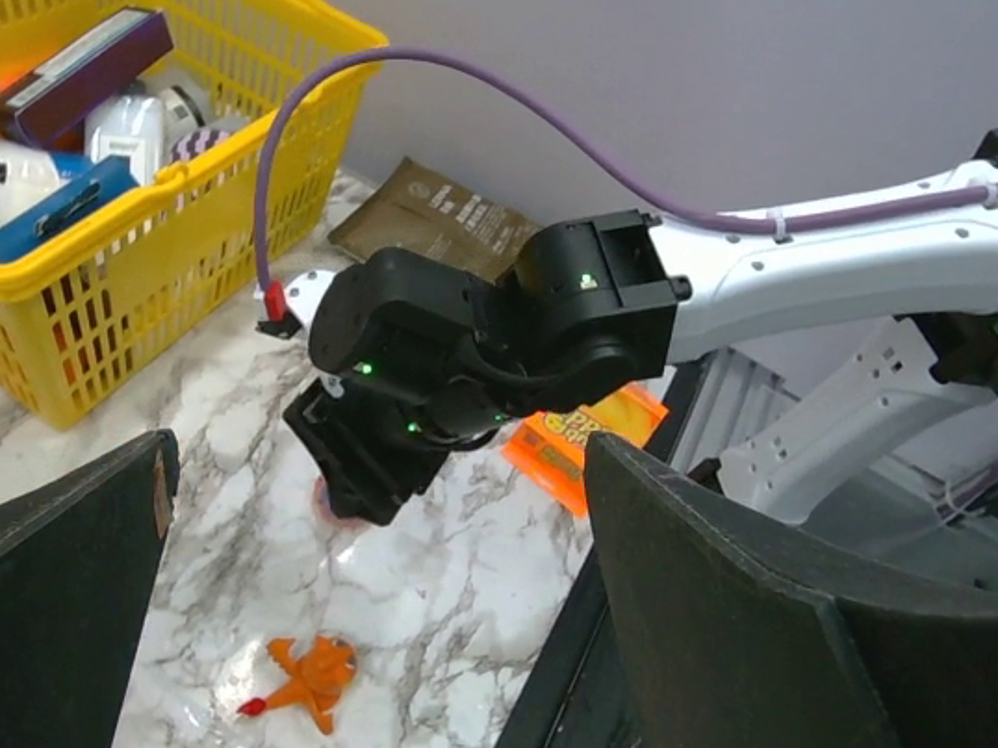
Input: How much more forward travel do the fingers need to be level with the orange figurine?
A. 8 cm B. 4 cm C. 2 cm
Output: A
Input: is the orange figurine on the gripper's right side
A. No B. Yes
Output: A
